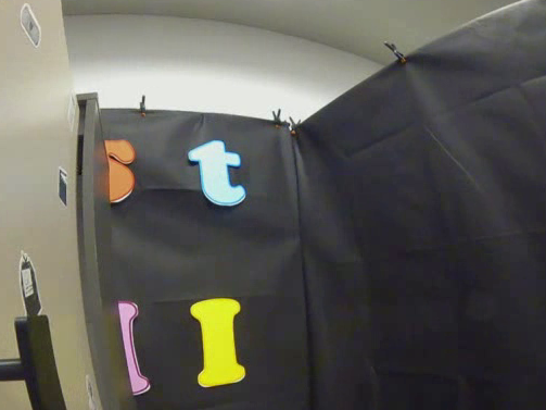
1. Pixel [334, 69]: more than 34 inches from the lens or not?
Yes.
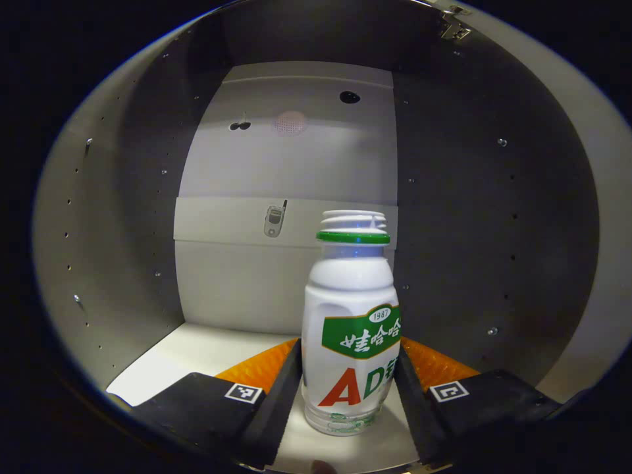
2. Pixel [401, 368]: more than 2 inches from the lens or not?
Yes.
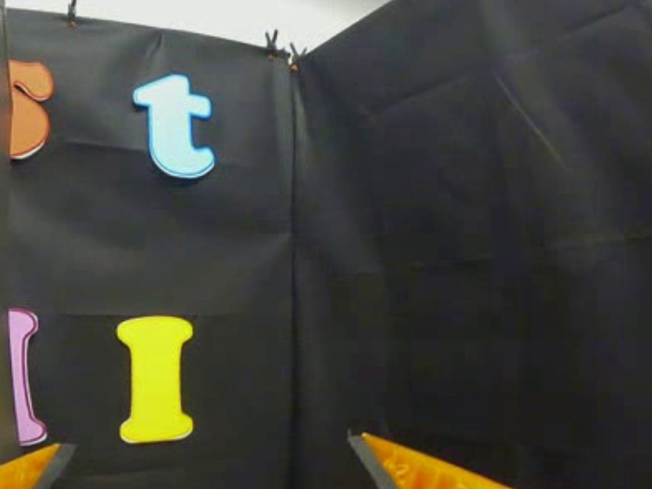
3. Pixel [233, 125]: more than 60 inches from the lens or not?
No.
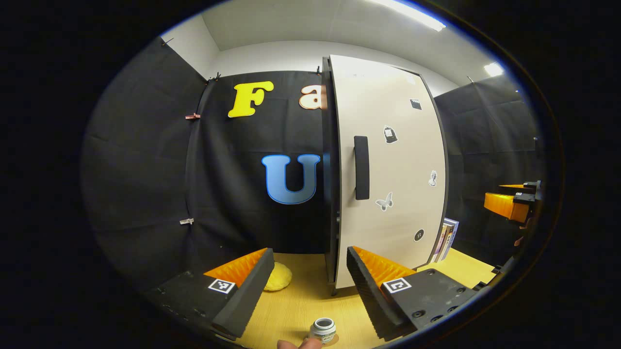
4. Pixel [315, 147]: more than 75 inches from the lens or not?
No.
